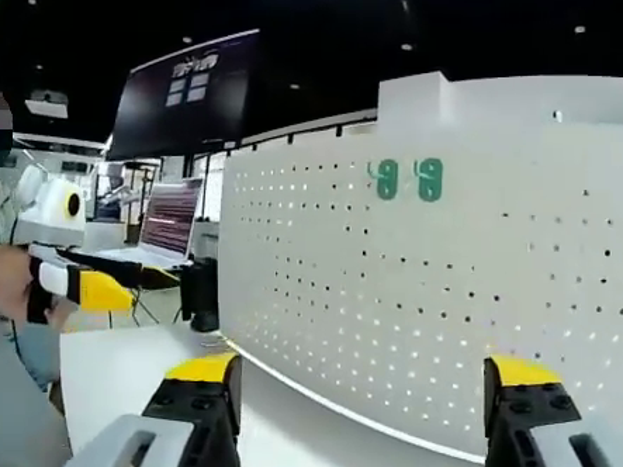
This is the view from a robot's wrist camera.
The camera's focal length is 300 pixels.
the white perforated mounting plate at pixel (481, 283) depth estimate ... 24.4cm.
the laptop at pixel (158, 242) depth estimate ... 86.9cm.
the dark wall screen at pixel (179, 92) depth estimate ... 75.6cm.
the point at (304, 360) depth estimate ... 41.1cm.
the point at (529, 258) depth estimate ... 21.2cm.
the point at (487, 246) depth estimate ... 24.0cm.
